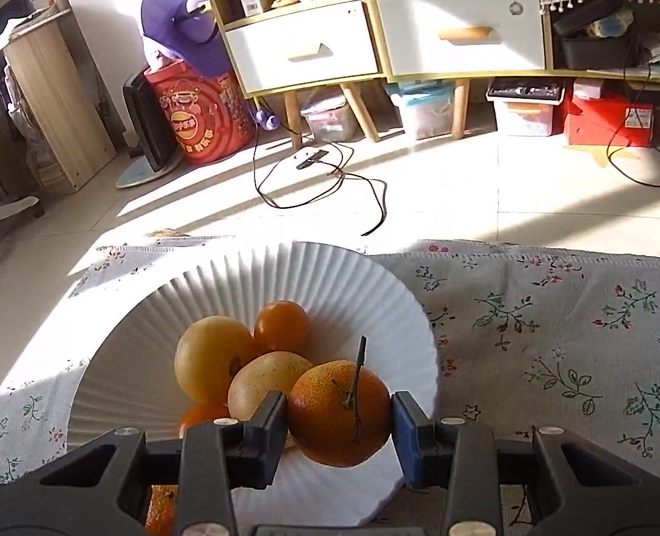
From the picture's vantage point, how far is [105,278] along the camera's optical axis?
1.271 feet

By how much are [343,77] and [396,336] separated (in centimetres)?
93.8

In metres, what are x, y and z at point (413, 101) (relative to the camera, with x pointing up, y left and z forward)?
(0.410, -0.202, 1.041)

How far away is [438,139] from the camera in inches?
42.97

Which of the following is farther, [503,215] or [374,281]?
[503,215]

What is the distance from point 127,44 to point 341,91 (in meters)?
0.894

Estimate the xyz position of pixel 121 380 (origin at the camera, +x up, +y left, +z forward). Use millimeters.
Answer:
(-67, 127, 247)

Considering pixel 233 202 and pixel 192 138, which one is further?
pixel 192 138

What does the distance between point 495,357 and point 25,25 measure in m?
1.758

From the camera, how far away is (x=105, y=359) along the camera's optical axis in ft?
0.832

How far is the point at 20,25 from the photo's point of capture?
1144mm

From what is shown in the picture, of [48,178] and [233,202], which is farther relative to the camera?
[48,178]

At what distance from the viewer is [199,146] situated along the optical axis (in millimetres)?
1304

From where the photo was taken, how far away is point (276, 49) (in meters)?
0.999

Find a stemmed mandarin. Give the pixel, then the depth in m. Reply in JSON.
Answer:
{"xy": [339, 414], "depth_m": 0.128}

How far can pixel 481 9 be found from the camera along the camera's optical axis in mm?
800

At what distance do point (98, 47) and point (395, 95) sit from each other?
1177mm

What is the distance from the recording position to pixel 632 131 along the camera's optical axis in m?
0.851
